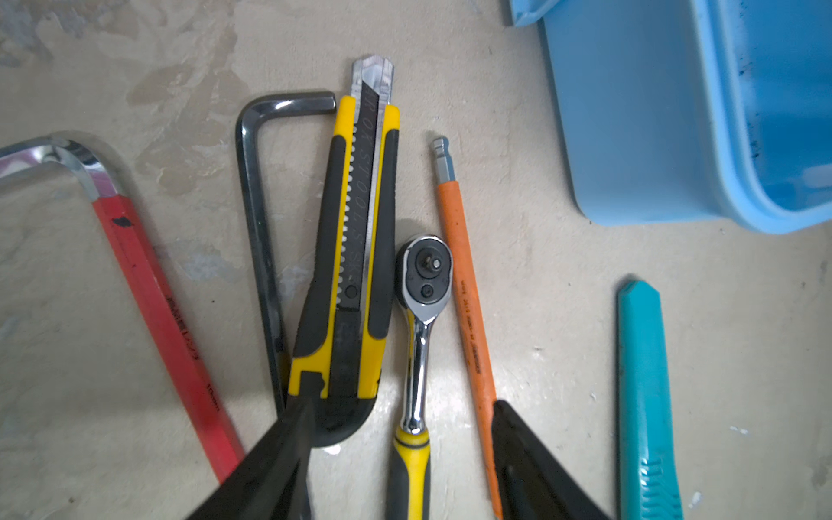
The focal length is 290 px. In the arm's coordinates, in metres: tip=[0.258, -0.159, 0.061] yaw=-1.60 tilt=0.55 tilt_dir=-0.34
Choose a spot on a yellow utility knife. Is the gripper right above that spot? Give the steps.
Yellow utility knife: at (345, 318)
Going straight down, the gripper lands at: (383, 381)
Gap right in the image ~ -0.017 m
Gap up in the image ~ 0.027 m
Image right, in the arm's axes = (cos(yaw), sin(yaw)) = (cos(-1.60), sin(-1.60)) = (-0.029, -1.000)
Image up, in the arm's axes = (-sin(yaw), cos(yaw)) = (1.000, -0.029)
Move = gap right * image right + gap up * image up = -0.017 * (-0.029, -1.000) + 0.027 * (1.000, -0.029) = (0.027, 0.016) m
Target = tip + move = (0.258, -0.159) + (0.027, 0.016) = (0.285, -0.143) m
Length of the move = sqrt(0.027**2 + 0.016**2) = 0.031 m
Lined up (within 0.02 m)? 0.031 >= 0.02, so no
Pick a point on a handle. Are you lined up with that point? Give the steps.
Handle: at (408, 482)
Going straight down, the gripper lands at: (383, 381)
Gap right in the image ~ 0.011 m
Gap up in the image ~ -0.042 m
Image right, in the arm's axes = (cos(yaw), sin(yaw)) = (cos(-1.60), sin(-1.60)) = (-0.029, -1.000)
Image up, in the arm's axes = (-sin(yaw), cos(yaw)) = (1.000, -0.029)
Move = gap right * image right + gap up * image up = 0.011 * (-0.029, -1.000) + (-0.042) * (1.000, -0.029) = (-0.042, -0.010) m
Target = tip + move = (0.258, -0.159) + (-0.042, -0.010) = (0.216, -0.169) m
Length of the move = sqrt((-0.042)**2 + (-0.010)**2) = 0.043 m
Lined up (within 0.02 m)? 0.043 >= 0.02, so no
